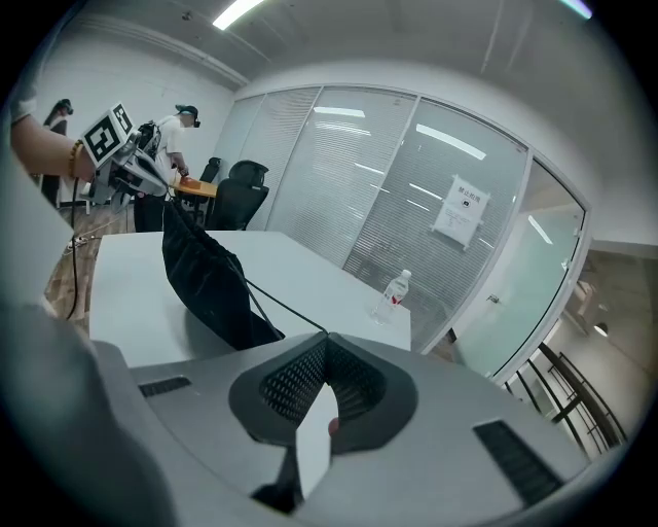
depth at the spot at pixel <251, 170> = 89.7 centimetres
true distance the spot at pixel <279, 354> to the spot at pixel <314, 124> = 200.2 centimetres
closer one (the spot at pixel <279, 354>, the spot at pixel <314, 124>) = the spot at pixel <279, 354>
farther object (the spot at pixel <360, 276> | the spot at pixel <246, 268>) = the spot at pixel <360, 276>
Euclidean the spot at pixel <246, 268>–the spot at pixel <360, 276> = 105.8 centimetres
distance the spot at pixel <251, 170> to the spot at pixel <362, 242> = 103.4 centimetres
